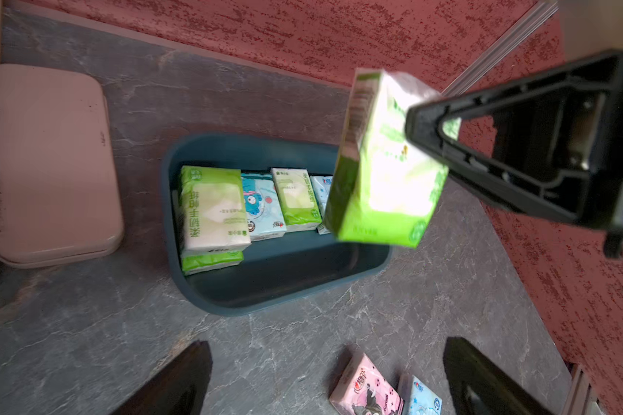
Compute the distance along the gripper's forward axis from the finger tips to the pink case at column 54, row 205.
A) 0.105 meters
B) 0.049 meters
A)

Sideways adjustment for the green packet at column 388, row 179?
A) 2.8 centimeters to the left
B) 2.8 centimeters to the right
B)

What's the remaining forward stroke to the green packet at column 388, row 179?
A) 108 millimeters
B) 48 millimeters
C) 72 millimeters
B)

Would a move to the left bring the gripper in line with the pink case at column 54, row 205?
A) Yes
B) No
A)

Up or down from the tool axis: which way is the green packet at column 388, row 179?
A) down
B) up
B)

